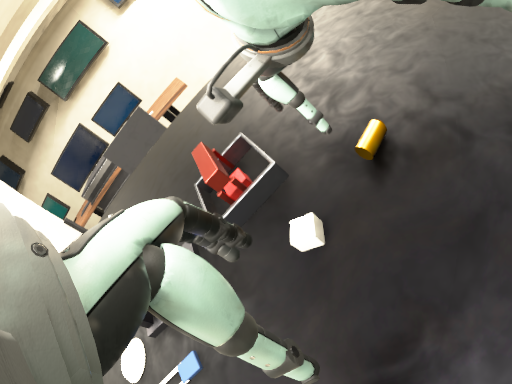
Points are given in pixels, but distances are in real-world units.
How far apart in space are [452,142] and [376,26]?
1.316 ft

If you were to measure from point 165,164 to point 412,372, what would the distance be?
0.89 meters

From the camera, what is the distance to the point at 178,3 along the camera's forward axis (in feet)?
11.74

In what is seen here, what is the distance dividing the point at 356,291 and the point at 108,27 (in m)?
4.98

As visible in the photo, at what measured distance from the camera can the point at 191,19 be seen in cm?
381.5

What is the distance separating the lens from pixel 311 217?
0.31 meters

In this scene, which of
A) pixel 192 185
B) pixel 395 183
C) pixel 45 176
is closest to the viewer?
pixel 395 183

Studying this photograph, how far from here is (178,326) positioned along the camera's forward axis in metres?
0.07

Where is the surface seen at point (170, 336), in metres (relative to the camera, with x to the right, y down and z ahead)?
(-0.153, 0.259, 0.400)

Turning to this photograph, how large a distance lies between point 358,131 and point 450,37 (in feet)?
0.89

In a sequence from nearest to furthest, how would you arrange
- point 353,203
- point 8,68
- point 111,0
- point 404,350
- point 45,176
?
point 404,350, point 353,203, point 8,68, point 111,0, point 45,176

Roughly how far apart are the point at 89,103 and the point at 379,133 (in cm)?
495.7

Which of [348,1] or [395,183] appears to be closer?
[348,1]

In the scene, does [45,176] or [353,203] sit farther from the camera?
[45,176]

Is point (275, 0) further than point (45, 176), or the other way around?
point (45, 176)

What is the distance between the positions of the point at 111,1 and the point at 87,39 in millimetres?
740

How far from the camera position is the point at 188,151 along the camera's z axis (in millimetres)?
788

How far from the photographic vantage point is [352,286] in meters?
0.26

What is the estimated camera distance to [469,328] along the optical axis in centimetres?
15.1

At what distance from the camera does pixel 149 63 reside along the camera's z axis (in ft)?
12.93

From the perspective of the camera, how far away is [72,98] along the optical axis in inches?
143.38

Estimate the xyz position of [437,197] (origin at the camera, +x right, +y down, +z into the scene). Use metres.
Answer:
(0.198, 0.006, 0.236)

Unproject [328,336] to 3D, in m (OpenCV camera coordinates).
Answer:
(0.077, 0.154, 0.241)
